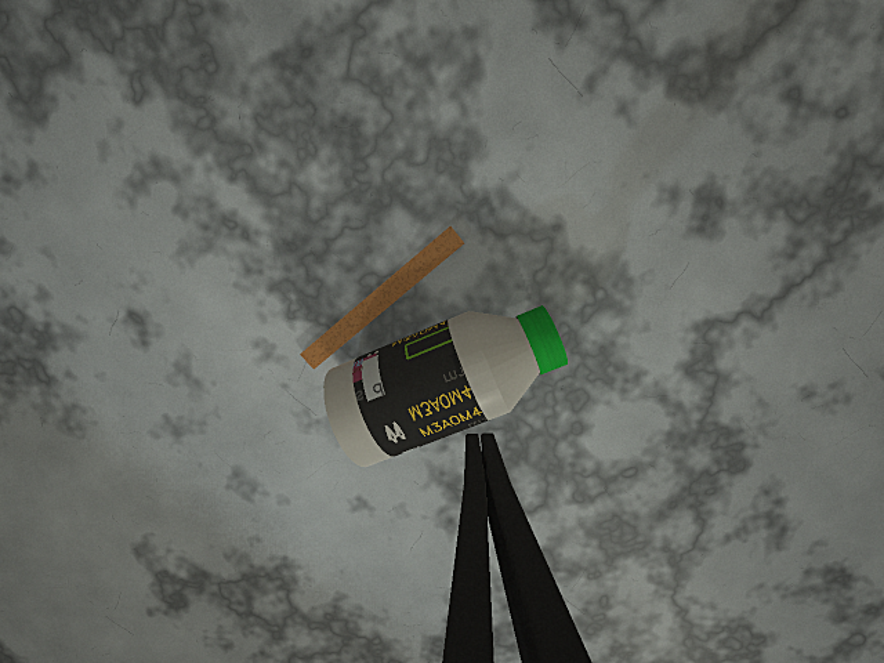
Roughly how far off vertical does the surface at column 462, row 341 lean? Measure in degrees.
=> 43 deg.
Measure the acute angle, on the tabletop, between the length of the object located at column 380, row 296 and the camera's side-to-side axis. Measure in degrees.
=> 40 deg.
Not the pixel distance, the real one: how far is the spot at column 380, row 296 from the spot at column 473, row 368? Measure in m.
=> 0.069 metres.
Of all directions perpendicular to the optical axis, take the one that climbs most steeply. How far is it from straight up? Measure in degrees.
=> 76 deg.
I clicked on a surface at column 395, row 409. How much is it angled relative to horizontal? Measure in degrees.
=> 9 deg.
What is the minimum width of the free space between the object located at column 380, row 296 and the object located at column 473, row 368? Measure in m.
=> 0.011 metres.
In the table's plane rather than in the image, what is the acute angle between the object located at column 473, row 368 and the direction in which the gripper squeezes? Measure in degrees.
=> 22 deg.
